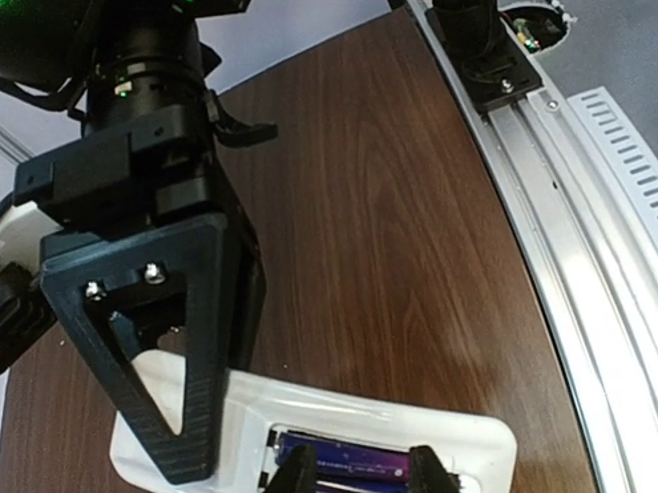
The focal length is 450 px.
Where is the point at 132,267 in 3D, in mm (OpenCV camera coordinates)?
(-58, 7, 124)

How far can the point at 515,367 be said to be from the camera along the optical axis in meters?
0.26

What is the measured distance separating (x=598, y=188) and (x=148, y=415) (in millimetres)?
321

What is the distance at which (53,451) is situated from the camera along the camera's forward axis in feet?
1.39

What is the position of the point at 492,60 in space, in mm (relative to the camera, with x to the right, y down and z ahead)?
(155, -178, 382)

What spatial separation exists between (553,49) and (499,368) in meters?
0.31

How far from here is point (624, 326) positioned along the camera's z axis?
240mm

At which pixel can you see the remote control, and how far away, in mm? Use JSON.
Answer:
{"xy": [452, 445], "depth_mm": 121}

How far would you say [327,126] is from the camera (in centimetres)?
46.3

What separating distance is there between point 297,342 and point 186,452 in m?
0.23

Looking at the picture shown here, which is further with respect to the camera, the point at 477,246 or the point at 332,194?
the point at 332,194

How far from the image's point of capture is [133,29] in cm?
15.5

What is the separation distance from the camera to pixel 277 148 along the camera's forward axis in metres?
0.48

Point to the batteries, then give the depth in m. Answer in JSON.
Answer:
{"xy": [346, 451], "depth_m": 0.117}

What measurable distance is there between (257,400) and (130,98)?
11.4cm

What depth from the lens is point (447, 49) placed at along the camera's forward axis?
42.3 cm

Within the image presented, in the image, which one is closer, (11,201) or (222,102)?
(11,201)

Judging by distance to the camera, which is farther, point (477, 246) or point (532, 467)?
point (477, 246)

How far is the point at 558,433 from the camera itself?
9.08 inches
